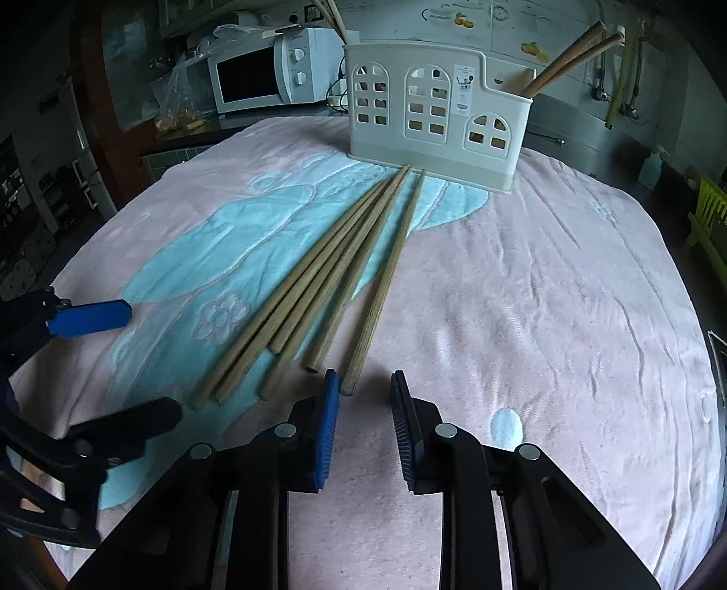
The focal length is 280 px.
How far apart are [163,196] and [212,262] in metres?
0.208

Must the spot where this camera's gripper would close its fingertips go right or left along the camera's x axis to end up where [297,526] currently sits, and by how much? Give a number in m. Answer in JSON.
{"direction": "left", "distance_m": 0.028}

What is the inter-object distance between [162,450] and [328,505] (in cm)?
9.2

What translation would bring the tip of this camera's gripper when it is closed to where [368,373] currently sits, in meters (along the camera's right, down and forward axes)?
(0.002, -0.005, 0.005)

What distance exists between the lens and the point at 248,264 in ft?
0.611

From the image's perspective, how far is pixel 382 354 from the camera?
0.461 ft

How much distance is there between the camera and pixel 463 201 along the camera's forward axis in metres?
0.233

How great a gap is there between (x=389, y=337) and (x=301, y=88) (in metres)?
0.783

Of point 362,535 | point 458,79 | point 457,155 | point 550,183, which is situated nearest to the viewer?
point 362,535

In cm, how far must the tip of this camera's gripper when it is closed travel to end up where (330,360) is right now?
2.3

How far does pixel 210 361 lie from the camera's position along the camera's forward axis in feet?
0.458

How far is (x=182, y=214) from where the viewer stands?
241 millimetres

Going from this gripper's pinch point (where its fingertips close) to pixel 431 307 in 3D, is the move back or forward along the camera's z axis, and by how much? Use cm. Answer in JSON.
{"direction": "forward", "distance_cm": 2.8}

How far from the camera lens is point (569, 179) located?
298 millimetres

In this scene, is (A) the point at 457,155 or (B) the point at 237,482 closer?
(B) the point at 237,482

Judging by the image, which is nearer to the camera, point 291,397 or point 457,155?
point 291,397

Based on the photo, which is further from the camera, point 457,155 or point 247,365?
point 457,155

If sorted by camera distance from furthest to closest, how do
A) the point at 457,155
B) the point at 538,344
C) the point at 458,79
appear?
the point at 457,155 > the point at 458,79 > the point at 538,344

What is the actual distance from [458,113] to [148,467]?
35.5 centimetres

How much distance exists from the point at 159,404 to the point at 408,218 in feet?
0.655

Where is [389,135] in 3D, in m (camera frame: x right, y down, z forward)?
(0.029, -0.185, 0.256)

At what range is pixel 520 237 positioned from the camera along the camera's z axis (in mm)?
199

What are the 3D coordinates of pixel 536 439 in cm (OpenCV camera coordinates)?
(8.5, 6.3, 10.6)

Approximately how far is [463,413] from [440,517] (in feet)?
0.164

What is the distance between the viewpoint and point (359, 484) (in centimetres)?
10.1

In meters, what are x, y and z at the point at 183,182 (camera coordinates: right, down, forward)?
(-0.247, -0.174, 0.300)

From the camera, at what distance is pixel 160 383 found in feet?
0.426
